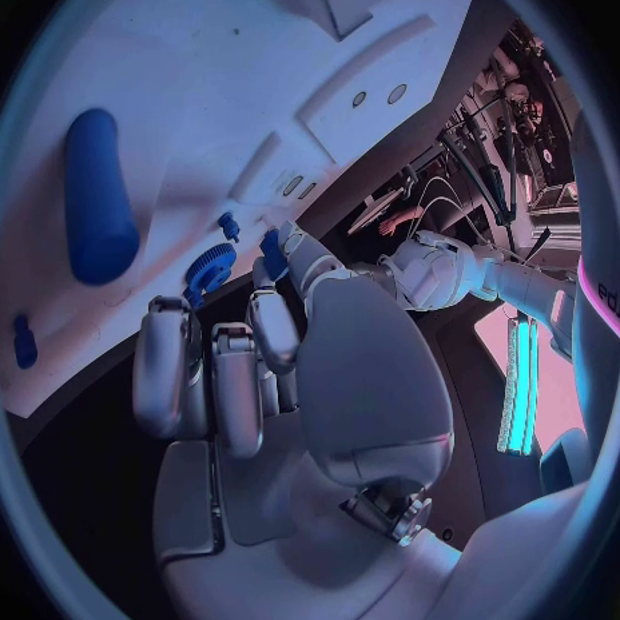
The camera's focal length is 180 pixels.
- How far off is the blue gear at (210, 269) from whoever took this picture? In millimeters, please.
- 165 millimeters
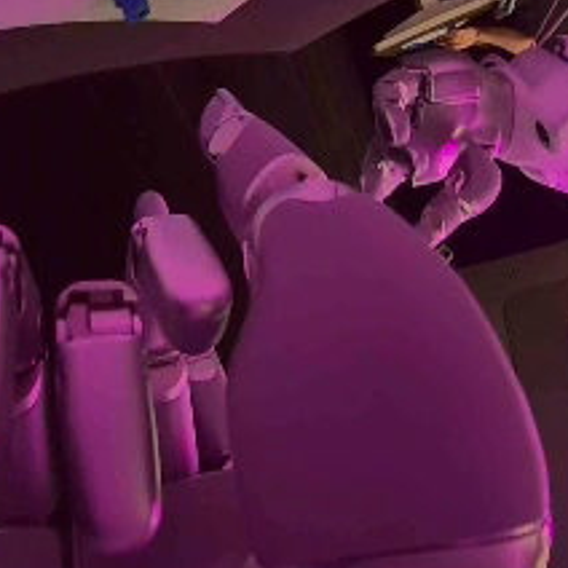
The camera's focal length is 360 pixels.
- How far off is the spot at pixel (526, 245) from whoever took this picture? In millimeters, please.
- 2674 millimeters
